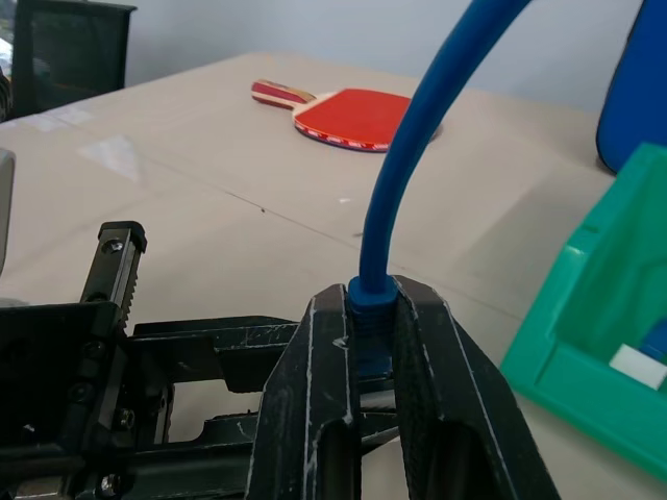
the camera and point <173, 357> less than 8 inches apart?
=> Yes.
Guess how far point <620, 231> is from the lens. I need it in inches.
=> 7.0 inches.
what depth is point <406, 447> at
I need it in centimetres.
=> 7.0 centimetres.
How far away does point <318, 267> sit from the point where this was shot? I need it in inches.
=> 10.4 inches.
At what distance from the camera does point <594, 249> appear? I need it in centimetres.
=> 14.7 centimetres.
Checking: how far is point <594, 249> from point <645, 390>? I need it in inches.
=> 1.9 inches.
